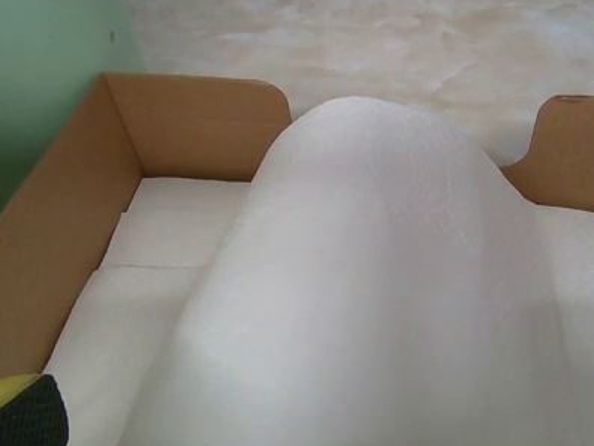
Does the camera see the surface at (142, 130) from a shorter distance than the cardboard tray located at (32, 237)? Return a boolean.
False
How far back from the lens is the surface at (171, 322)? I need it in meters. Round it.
0.20m
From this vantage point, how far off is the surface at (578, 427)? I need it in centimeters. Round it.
17cm
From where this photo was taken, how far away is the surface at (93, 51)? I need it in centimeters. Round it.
20cm
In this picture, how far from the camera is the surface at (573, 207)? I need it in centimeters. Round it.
21cm
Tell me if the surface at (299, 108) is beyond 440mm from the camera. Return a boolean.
False
